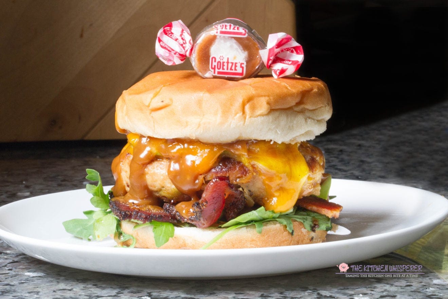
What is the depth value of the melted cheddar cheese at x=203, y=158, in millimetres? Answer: Around 397 millimetres.
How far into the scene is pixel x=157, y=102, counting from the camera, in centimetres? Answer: Roughly 39.9 centimetres.
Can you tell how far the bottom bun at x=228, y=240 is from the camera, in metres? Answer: That's 0.393 metres.
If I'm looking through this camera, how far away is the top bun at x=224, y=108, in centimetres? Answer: Roughly 38.9 centimetres.
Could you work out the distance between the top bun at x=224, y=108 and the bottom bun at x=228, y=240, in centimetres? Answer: Close to 5.7 centimetres.
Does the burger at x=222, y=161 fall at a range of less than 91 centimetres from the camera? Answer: Yes
